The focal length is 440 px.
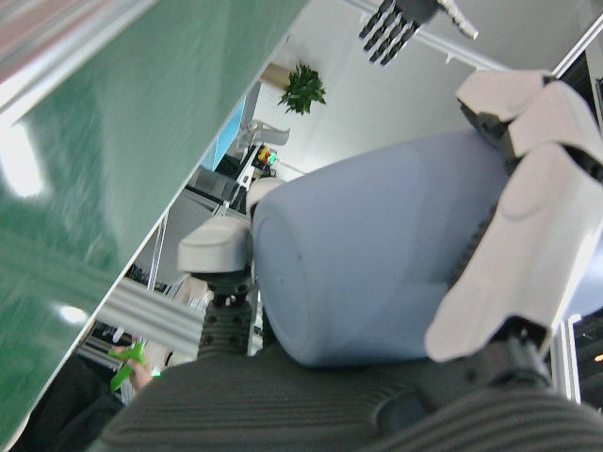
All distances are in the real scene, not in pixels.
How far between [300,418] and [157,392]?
29 mm

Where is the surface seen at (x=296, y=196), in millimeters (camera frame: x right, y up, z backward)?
(-2, 8, -112)

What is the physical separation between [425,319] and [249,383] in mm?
45

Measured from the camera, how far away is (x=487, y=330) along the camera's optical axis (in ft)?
0.244

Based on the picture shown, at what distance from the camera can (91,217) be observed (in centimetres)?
34.5

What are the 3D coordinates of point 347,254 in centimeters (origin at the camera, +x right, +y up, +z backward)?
(1.0, -0.6, -10.3)

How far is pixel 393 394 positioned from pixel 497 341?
0.072ft

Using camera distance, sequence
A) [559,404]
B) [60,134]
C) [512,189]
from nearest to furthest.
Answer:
[559,404] → [512,189] → [60,134]

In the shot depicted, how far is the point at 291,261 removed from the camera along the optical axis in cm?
10.9

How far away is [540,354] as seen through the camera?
72mm

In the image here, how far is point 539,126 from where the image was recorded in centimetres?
8.7

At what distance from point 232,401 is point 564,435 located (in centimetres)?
5.3

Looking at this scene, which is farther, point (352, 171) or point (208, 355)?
point (208, 355)

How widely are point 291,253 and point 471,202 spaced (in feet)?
0.150

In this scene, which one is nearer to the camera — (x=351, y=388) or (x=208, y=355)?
(x=351, y=388)

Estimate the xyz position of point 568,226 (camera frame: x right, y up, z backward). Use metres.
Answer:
(0.046, 0.000, -0.076)

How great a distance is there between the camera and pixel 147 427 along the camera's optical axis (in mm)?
75

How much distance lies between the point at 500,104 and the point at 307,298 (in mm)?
64

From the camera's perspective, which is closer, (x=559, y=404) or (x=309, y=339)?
(x=559, y=404)

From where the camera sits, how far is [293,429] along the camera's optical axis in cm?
7.3

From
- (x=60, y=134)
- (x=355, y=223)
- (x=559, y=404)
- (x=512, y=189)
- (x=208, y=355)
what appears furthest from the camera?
(x=60, y=134)

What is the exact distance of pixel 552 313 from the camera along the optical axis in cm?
7.3

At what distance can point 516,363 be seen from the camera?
66mm
